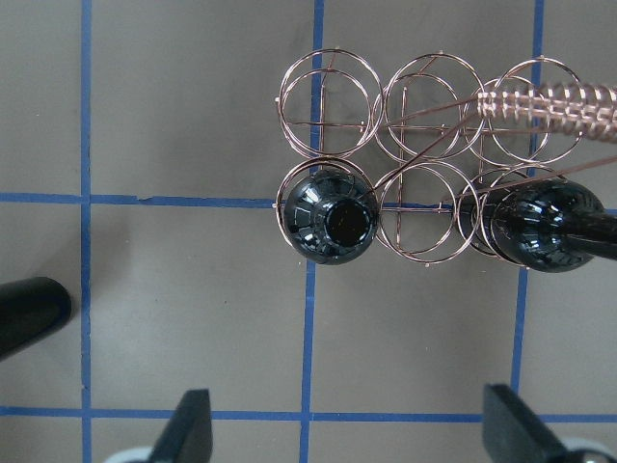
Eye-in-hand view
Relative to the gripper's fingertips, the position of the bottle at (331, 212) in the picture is higher.
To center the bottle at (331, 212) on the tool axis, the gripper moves 0.2 cm left and 6.2 cm up.
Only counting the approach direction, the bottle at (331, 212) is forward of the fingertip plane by 7.8 cm.
